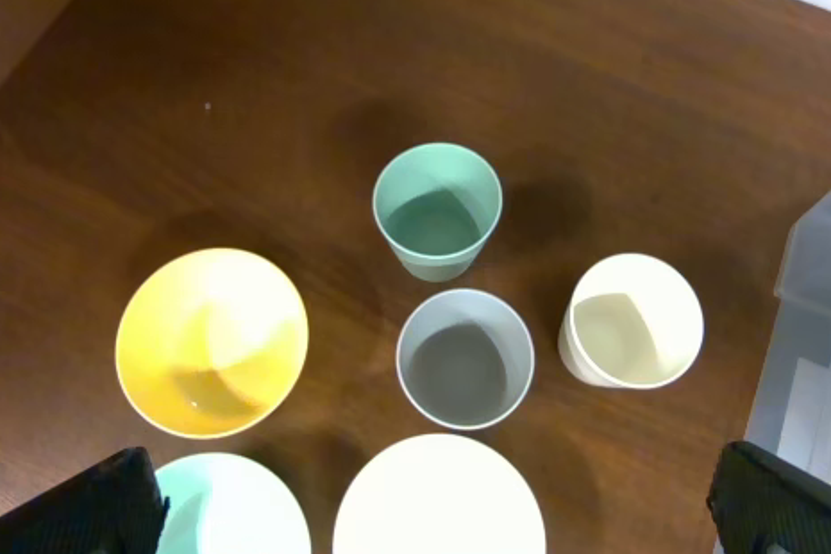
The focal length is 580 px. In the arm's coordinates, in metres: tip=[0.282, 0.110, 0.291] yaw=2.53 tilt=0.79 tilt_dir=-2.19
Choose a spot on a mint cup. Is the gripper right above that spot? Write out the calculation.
Mint cup: at (438, 186)
Spot straight below the gripper: (437, 475)
Offset right in the picture ~ -0.001 m
Offset up in the picture ~ 0.188 m
Picture right, in the arm's axes = (cos(yaw), sin(yaw)) = (cos(2.53), sin(2.53)) = (-0.819, 0.574)
Picture up, in the arm's axes = (-sin(yaw), cos(yaw)) = (-0.574, -0.819)
Move = offset right * picture right + offset up * picture up = -0.001 * (-0.819, 0.574) + 0.188 * (-0.574, -0.819) = (-0.107, -0.155) m
Target = tip + move = (0.282, 0.110) + (-0.107, -0.155) = (0.175, -0.045) m
Length of the move = sqrt((-0.107)**2 + (-0.155)**2) = 0.188 m
Lined up (within 0.02 m)? 0.188 >= 0.02, so no
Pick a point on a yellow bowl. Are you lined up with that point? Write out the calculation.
Yellow bowl: at (213, 333)
Spot straight below the gripper: (437, 475)
Offset right in the picture ~ -0.157 m
Offset up in the picture ~ 0.093 m
Picture right, in the arm's axes = (cos(yaw), sin(yaw)) = (cos(2.53), sin(2.53)) = (-0.819, 0.574)
Picture up, in the arm's axes = (-sin(yaw), cos(yaw)) = (-0.574, -0.819)
Move = offset right * picture right + offset up * picture up = -0.157 * (-0.819, 0.574) + 0.093 * (-0.574, -0.819) = (0.075, -0.166) m
Target = tip + move = (0.282, 0.110) + (0.075, -0.166) = (0.357, -0.056) m
Length of the move = sqrt(0.075**2 + (-0.166)**2) = 0.182 m
Lined up (within 0.02 m)? 0.182 >= 0.02, so no
